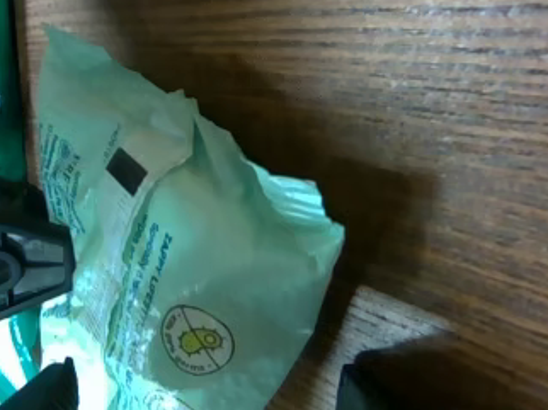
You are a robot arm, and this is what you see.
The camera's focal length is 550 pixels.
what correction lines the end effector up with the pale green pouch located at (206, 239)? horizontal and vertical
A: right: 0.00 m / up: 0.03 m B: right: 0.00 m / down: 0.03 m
A: right: 0.00 m / up: 0.03 m
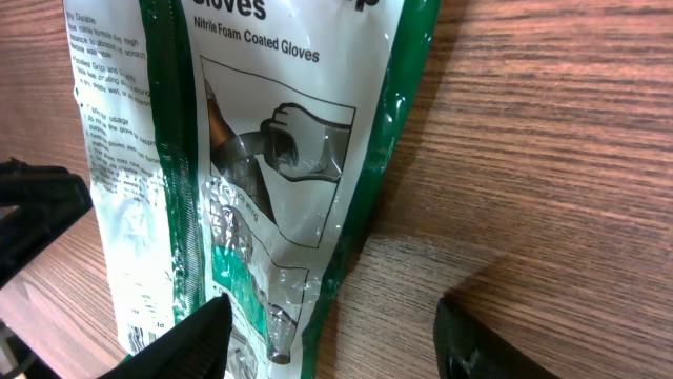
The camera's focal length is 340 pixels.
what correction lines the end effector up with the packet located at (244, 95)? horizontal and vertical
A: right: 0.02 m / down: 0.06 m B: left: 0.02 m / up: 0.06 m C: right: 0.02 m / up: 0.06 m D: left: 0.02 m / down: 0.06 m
B: left: 0.02 m / up: 0.06 m
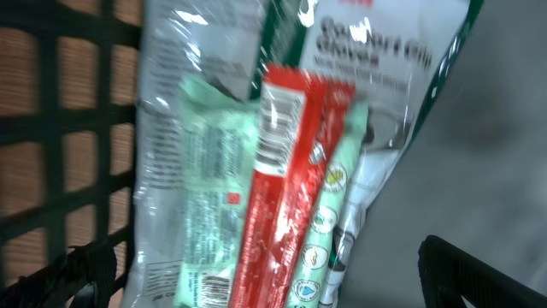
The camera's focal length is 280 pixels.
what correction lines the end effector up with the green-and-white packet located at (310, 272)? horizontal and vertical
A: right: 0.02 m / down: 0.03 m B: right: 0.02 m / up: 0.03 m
A: right: 0.02 m / down: 0.03 m
